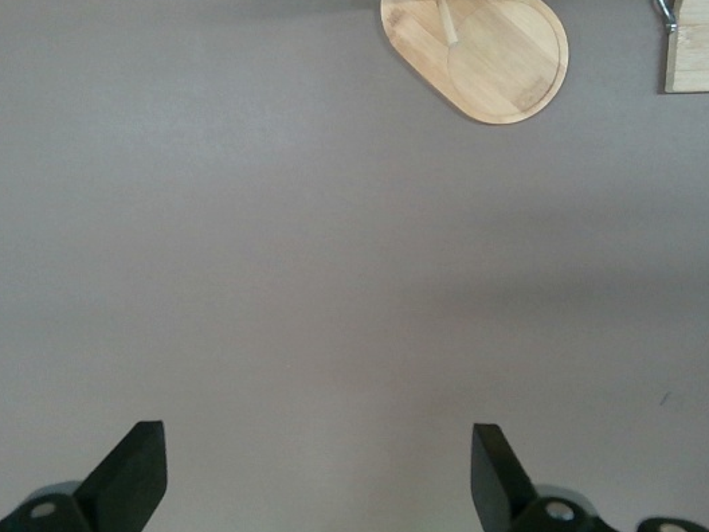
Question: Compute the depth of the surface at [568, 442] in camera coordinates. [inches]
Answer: 26 in

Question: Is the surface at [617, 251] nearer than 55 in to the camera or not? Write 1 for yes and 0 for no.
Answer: 1

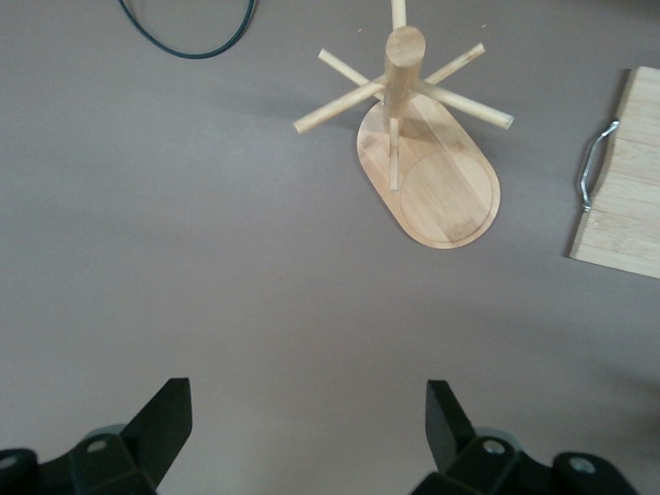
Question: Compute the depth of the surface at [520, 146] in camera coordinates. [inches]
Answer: 20 in

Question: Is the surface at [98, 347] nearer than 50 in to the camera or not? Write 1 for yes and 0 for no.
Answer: 1

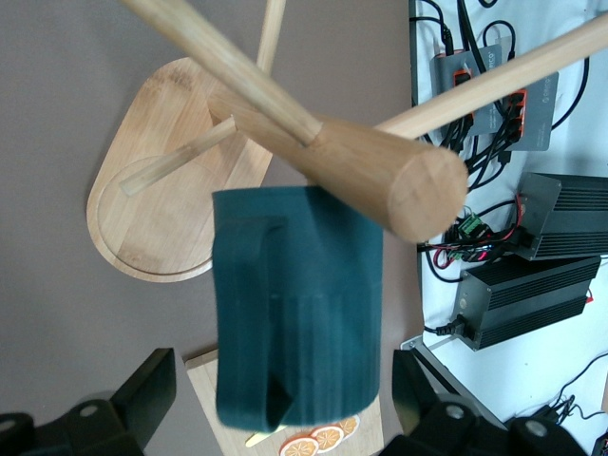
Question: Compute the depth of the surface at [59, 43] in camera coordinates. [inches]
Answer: 11 in

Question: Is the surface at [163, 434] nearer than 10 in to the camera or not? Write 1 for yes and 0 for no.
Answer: 0

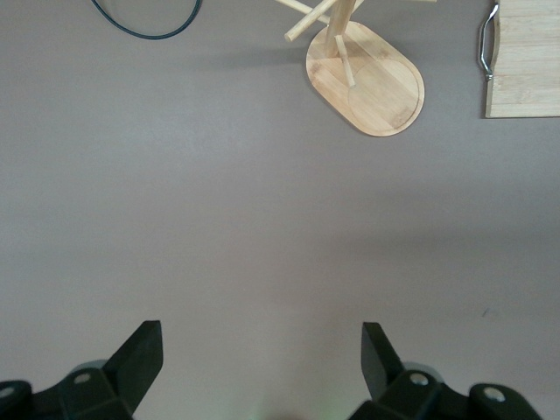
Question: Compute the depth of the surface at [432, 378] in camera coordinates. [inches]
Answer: 4 in

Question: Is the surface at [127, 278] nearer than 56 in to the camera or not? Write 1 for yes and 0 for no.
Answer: 1

